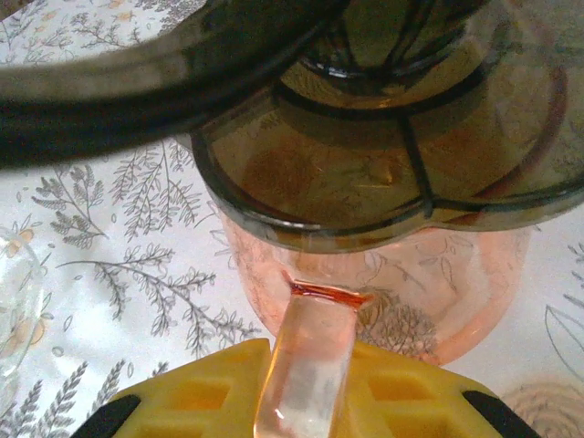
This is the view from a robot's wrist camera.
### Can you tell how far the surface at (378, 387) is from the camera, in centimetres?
Around 7 cm.

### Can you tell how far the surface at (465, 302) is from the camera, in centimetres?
Around 13 cm.

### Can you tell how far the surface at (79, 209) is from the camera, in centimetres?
Around 20 cm.

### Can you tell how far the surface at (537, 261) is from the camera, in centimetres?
Around 13 cm.

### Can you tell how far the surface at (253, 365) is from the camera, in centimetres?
Around 7 cm.

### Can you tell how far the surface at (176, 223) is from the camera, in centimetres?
Around 18 cm.

